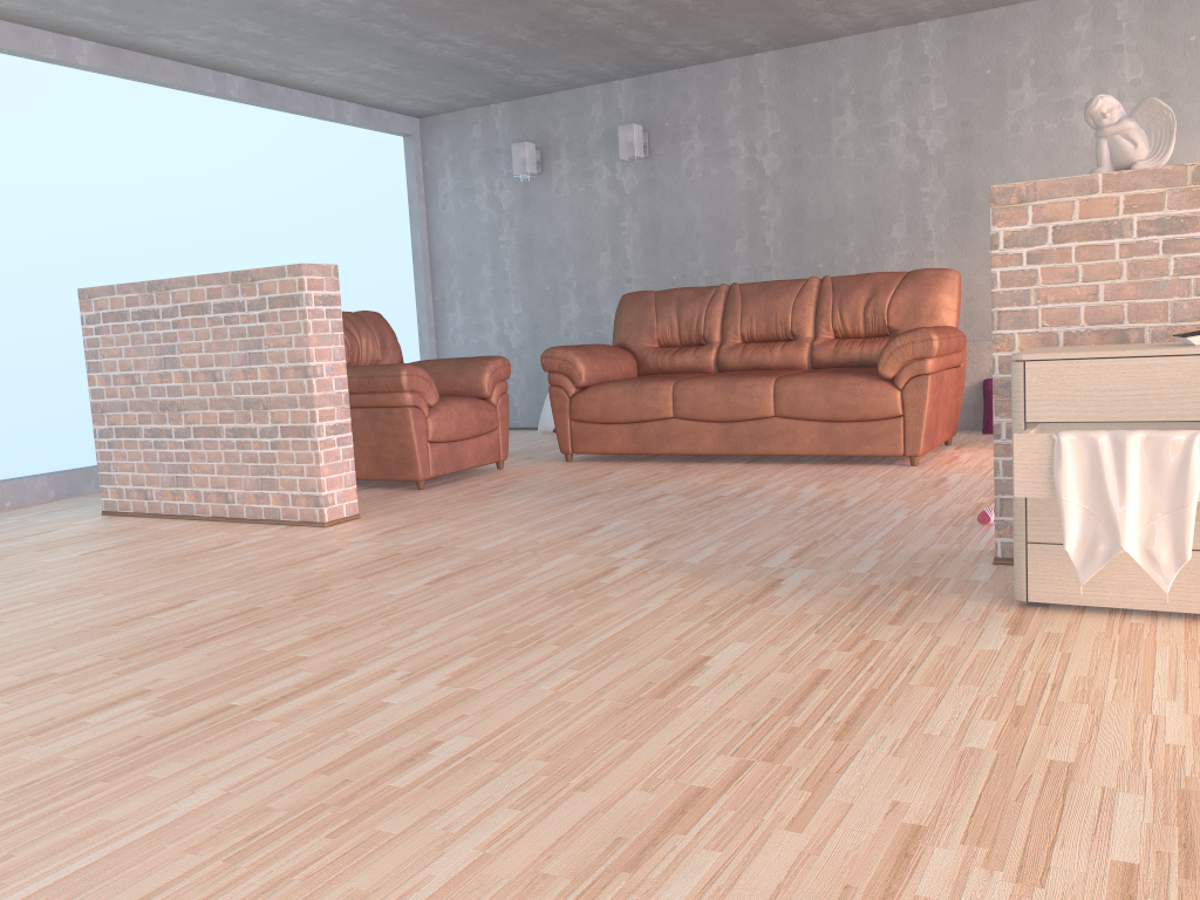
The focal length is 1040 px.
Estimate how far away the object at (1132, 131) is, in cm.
274.8
